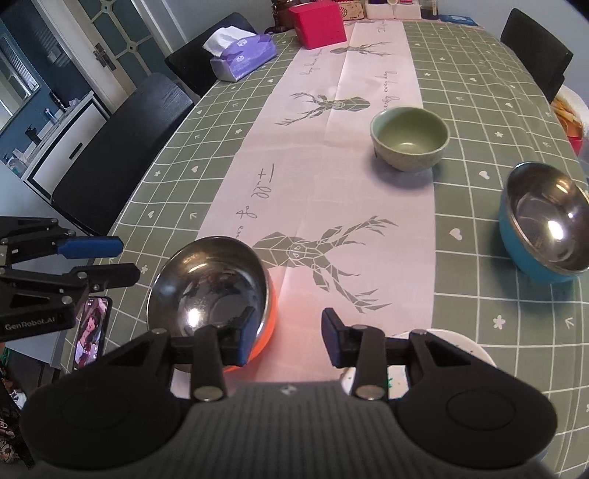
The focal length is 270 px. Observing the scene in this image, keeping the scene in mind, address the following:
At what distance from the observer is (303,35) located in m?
0.578

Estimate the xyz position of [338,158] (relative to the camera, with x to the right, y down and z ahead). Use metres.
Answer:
(0.067, -0.125, 0.366)

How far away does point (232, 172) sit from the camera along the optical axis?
0.415 meters

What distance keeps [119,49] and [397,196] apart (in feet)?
6.396

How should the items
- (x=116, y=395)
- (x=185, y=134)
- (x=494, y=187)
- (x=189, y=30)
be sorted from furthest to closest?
(x=189, y=30)
(x=185, y=134)
(x=494, y=187)
(x=116, y=395)

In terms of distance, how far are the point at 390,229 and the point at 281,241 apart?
125mm

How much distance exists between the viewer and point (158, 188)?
459mm

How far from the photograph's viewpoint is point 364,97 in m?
0.426

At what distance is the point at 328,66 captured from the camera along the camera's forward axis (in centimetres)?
52.2

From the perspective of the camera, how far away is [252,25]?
842mm

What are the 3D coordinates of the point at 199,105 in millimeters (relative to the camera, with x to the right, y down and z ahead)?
(-221, -348, 586)

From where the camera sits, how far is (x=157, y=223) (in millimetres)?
411

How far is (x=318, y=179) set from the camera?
0.355 metres

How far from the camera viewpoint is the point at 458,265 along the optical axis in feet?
0.813

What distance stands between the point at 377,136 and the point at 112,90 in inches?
80.60

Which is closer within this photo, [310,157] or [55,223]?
[55,223]

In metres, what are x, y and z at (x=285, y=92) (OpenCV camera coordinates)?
(-0.008, -0.317, 0.501)

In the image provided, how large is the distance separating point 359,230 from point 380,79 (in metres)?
0.356

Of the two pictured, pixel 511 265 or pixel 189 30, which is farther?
pixel 189 30

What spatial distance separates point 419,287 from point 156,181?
0.471 meters

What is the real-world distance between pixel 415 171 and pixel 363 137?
0.109 meters

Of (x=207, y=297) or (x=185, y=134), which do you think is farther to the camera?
(x=185, y=134)

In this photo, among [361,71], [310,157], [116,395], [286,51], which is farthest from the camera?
[286,51]
